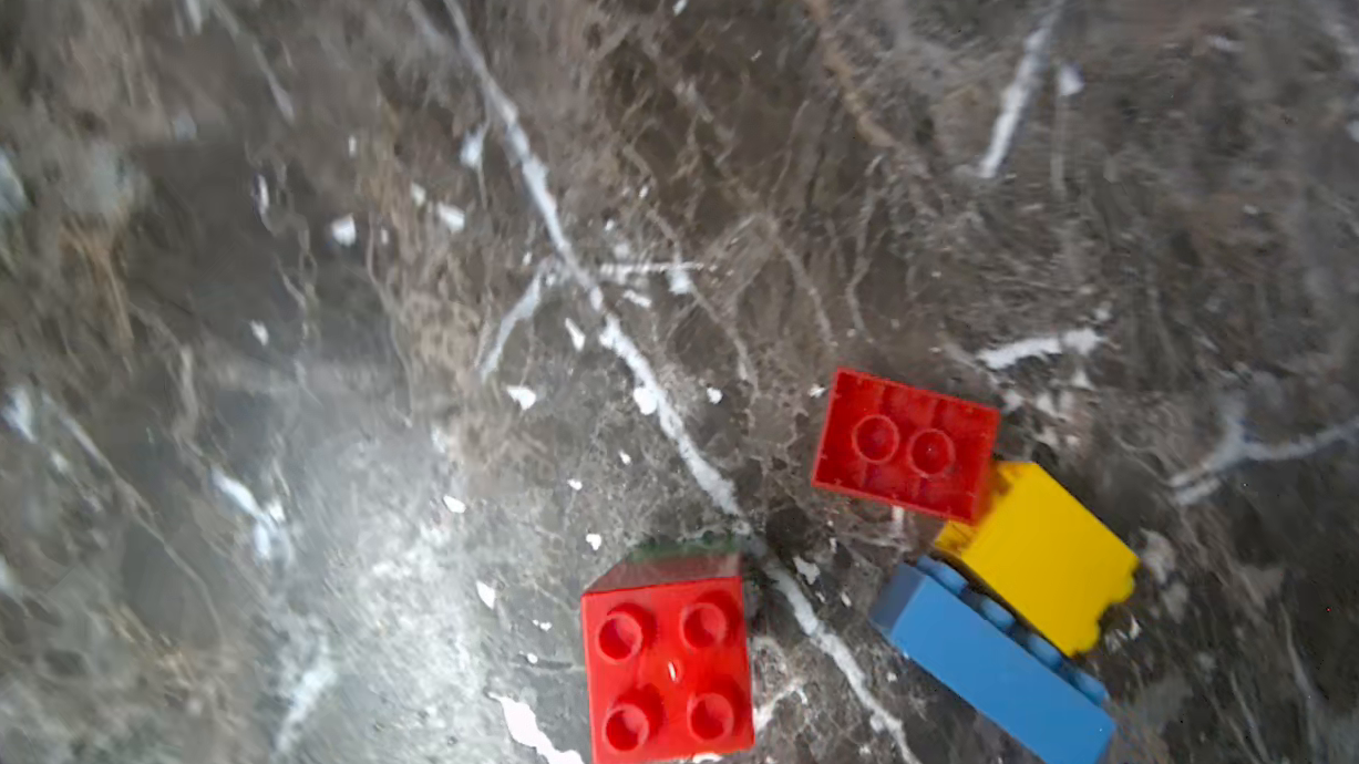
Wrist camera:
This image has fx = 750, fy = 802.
Tapping the blue brick near (x=938, y=618) on its left edge sends it which way, toward the centre or away from the centre of the image?
a. away from the centre
b. toward the centre

a.

Suppose you stand behind the camera facing the same way. Which shoulder, left or right, is the yellow brick near (x=1041, y=554) farther from?
a. left
b. right

a.

